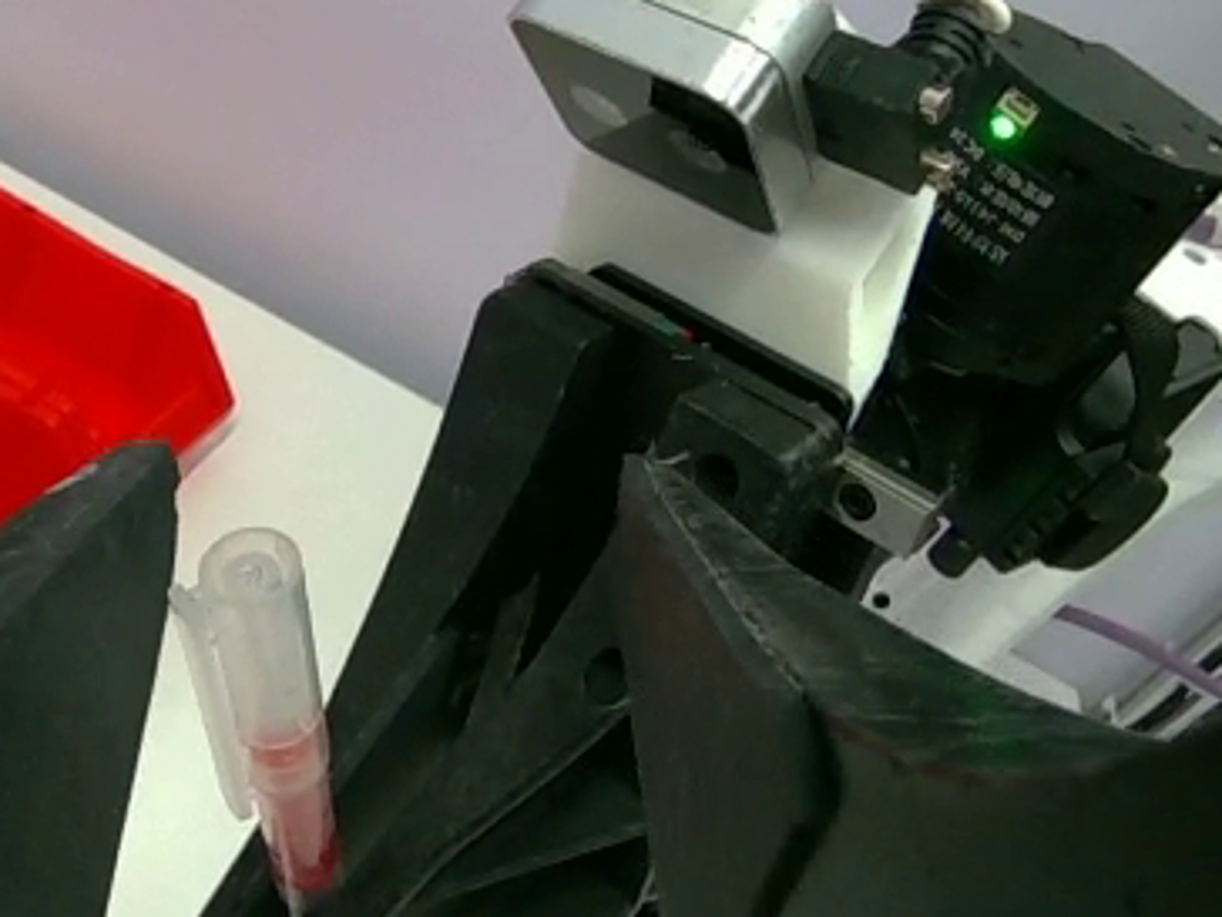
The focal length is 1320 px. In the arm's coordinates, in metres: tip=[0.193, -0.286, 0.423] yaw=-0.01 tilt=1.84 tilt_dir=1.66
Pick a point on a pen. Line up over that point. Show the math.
Pen: pixel (243, 613)
Going straight down, the gripper lands at: (202, 890)
Offset right in the picture ≈ -0.012 m (measured in the arm's xy plane; from this camera angle, the point appears right of the landing spot)
Offset up in the picture ≈ -0.013 m (measured in the arm's xy plane; from this camera angle, the point appears above the landing spot)
Picture right, in the arm's axes = (cos(yaw), sin(yaw)) = (cos(-0.01), sin(-0.01)) = (1.000, -0.010)
Picture up, in the arm's axes = (-sin(yaw), cos(yaw)) = (0.010, 1.000)
Move = offset right × picture right + offset up × picture up = -0.012 × (1.000, -0.010) + (-0.013) × (0.010, 1.000) = (-0.012, -0.013) m
New position = tip + move = (0.193, -0.286) + (-0.012, -0.013) = (0.181, -0.299) m
Distance to move = √((-0.012)² + (-0.013)²) = 0.018 m
Lined up to begin with (within 0.02 m)? 0.018 < 0.02, so yes
